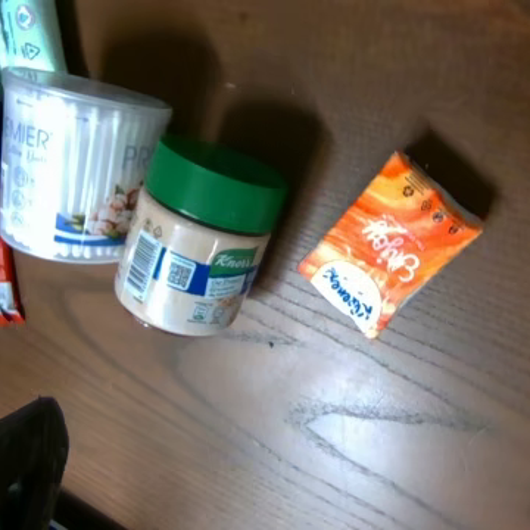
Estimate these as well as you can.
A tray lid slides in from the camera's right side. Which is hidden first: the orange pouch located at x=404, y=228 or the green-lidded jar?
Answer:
the orange pouch
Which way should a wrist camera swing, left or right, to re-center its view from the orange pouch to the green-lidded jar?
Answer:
left
